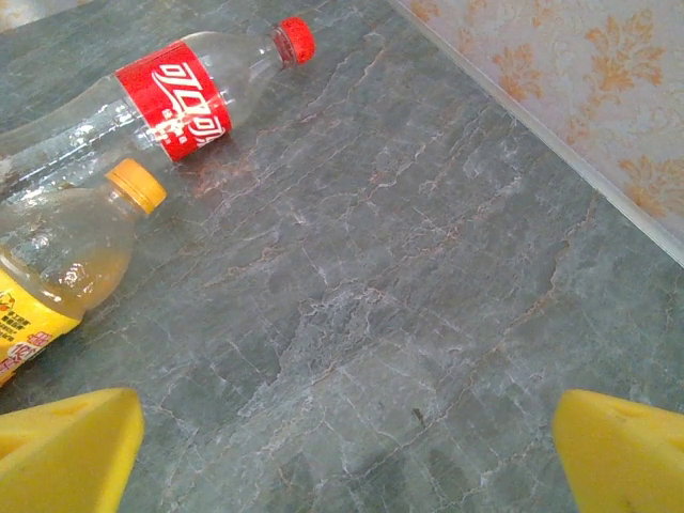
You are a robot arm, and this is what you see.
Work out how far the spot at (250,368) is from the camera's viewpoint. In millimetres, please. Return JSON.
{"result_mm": 218}
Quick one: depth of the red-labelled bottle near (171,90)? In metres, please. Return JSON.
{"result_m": 0.244}
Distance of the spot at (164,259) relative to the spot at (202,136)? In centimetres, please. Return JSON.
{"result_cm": 8.2}
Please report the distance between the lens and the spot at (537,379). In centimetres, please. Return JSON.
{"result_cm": 20.6}
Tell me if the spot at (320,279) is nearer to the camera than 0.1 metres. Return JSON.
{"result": false}
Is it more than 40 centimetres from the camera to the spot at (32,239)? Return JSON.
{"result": false}
